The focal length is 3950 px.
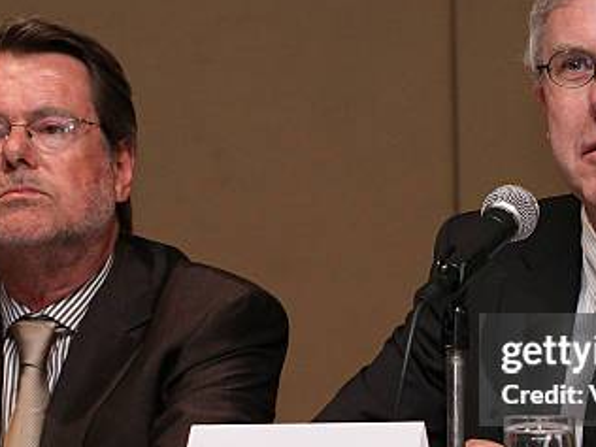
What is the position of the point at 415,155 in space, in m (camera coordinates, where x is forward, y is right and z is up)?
(9.01, 0.27, 0.15)

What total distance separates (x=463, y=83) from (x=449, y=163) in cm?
19

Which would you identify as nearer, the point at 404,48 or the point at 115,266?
the point at 115,266

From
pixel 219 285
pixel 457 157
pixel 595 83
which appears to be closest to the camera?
pixel 595 83

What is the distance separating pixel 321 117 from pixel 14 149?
251 cm

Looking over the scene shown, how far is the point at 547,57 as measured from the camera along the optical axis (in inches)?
225

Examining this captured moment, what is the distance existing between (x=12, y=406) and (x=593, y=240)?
1.24 meters

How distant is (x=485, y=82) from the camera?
8878mm

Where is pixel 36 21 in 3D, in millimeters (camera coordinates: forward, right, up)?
(7012, -463, 357)

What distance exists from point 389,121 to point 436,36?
237 millimetres

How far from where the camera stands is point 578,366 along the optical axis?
5.38 meters

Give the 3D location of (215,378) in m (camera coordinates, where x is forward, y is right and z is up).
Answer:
(6.43, -0.13, -0.25)

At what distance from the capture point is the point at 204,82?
368 inches

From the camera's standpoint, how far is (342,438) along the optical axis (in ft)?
13.4

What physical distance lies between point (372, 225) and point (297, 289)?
259 millimetres

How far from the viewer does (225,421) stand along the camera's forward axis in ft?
20.8

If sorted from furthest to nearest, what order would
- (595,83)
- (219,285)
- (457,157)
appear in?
(457,157) > (219,285) > (595,83)

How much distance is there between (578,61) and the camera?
18.5 ft

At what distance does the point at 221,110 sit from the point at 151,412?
2908 millimetres

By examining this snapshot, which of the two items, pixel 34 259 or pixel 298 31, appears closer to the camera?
pixel 34 259

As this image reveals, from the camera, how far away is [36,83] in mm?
6832

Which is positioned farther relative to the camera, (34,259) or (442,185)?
(442,185)

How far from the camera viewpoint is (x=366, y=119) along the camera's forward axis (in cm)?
909
